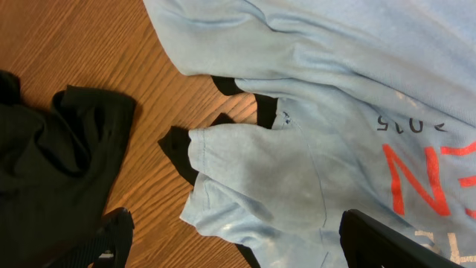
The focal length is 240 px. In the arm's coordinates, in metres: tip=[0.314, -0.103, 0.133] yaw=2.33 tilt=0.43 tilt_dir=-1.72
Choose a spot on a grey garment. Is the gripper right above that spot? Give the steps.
Grey garment: at (364, 64)
Where the gripper would land: (272, 163)
Offset right in the image ~ 0.067 m
Offset up in the image ~ 0.079 m
Image right, in the arm's axes = (cos(yaw), sin(yaw)) = (cos(2.33), sin(2.33)) = (-0.688, 0.725)
Image up, in the arm's axes = (-sin(yaw), cos(yaw)) = (-0.725, -0.688)
Move = offset right * image right + offset up * image up = 0.067 * (-0.688, 0.725) + 0.079 * (-0.725, -0.688) = (-0.103, -0.006) m
New position = tip + move = (0.314, -0.103) + (-0.103, -0.006) = (0.211, -0.109) m
Distance to move = sqrt((-0.103)**2 + (-0.006)**2) = 0.103 m
Lined up (within 0.02 m)? 0.103 >= 0.02, so no
